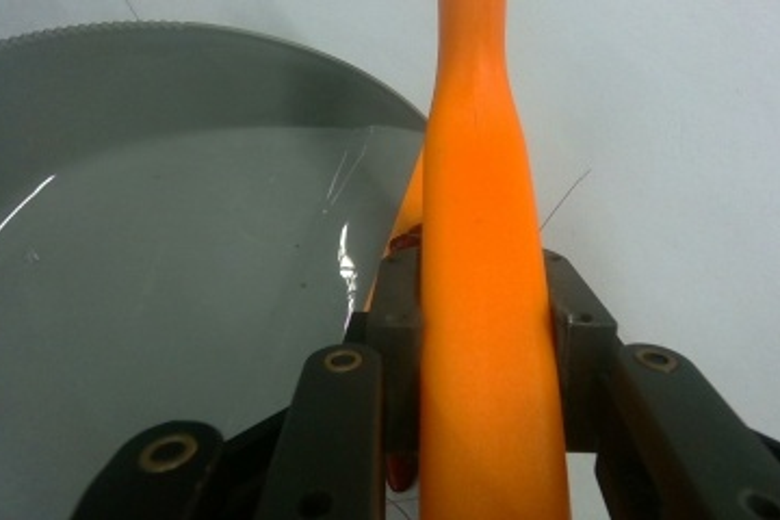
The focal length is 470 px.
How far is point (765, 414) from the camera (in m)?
0.148
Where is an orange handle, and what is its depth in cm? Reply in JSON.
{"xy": [490, 421], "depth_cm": 7.3}
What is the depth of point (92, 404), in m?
0.129
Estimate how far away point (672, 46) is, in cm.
22.1
